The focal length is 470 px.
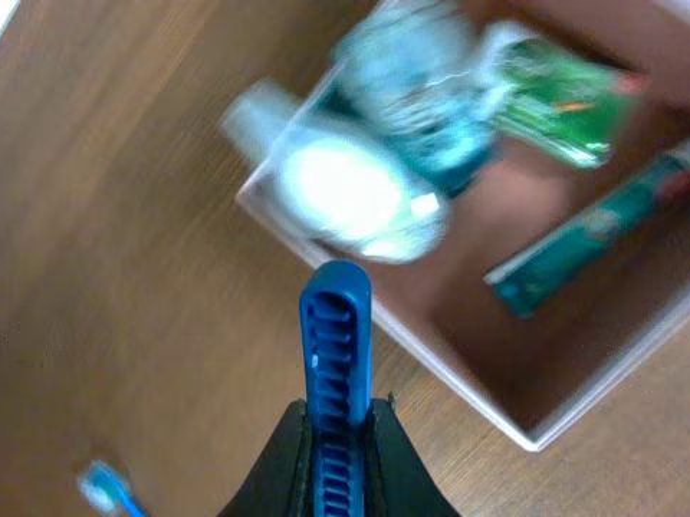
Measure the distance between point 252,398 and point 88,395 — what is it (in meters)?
0.143

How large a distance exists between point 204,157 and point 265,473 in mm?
308

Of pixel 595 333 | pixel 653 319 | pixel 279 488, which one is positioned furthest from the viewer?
pixel 595 333

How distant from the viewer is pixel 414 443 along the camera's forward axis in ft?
1.048

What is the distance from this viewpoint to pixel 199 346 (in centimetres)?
35.1

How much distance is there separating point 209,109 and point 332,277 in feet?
0.976

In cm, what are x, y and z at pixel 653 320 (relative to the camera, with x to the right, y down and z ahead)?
(14.1, 2.9, 21.1)

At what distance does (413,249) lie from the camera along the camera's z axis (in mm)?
216

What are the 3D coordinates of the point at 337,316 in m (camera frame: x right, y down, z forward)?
(-0.001, 0.010, 0.078)

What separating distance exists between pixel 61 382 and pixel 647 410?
432mm

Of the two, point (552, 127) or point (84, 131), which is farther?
point (84, 131)

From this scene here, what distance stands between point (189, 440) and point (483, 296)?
246 millimetres

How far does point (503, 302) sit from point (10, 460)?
1.398 ft

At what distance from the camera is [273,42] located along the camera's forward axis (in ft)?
1.064

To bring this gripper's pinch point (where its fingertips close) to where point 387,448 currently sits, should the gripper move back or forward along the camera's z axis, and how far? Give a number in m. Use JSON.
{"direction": "back", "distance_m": 0.023}

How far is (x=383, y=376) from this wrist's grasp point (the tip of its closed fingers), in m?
0.233

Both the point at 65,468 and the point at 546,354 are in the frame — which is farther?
the point at 65,468

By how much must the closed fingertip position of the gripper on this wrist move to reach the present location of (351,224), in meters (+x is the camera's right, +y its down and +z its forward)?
(0.004, -0.048, 0.093)

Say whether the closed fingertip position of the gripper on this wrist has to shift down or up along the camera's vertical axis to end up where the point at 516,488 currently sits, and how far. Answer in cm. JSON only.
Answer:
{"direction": "down", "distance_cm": 11.9}

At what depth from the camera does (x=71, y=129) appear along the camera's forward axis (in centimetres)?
36.4

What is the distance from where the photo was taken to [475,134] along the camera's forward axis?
0.568ft

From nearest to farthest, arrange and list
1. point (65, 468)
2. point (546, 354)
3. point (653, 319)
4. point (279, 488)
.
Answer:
point (279, 488), point (653, 319), point (546, 354), point (65, 468)

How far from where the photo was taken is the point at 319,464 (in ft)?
0.290

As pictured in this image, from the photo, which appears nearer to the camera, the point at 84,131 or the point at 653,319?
the point at 653,319

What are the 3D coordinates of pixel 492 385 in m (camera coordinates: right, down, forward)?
(0.096, 0.083, 0.304)

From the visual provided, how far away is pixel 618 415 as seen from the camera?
0.955ft

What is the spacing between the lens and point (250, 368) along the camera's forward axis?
343 mm
